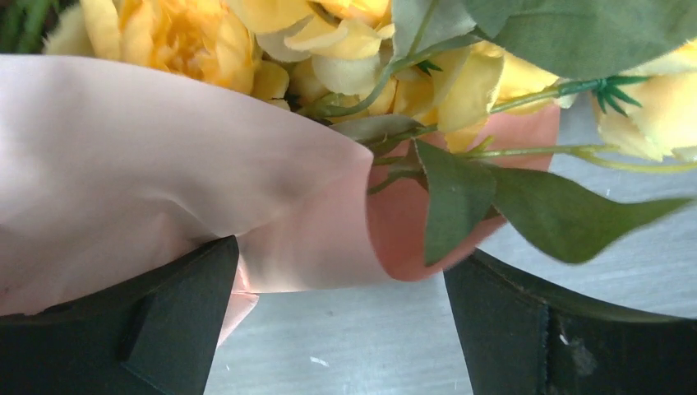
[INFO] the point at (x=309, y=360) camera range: 180 millimetres
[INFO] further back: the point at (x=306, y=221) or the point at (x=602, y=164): the point at (x=602, y=164)
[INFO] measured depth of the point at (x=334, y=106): 120 millimetres
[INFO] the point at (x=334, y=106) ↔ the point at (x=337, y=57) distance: 20 millimetres
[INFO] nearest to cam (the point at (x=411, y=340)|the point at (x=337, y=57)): the point at (x=337, y=57)
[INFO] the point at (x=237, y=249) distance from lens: 152 millimetres
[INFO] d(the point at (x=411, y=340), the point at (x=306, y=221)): 93 millimetres
